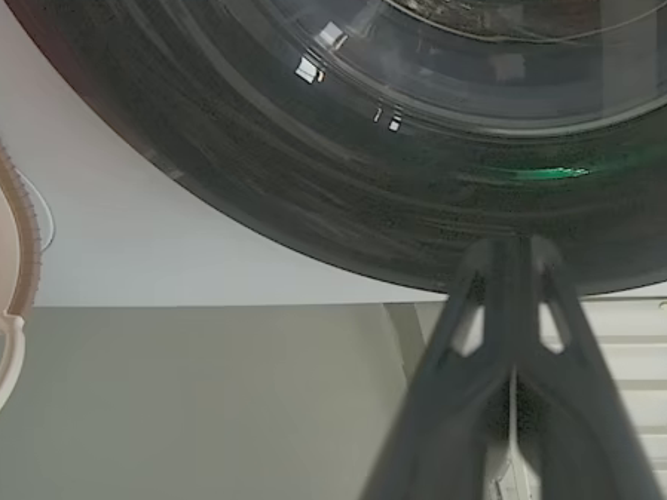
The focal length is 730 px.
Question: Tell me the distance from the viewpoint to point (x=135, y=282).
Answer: 52.8 centimeters

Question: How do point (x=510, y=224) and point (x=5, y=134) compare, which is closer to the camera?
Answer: point (x=510, y=224)

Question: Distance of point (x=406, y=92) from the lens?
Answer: 39.3 centimeters

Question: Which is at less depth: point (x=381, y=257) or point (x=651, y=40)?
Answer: point (x=651, y=40)

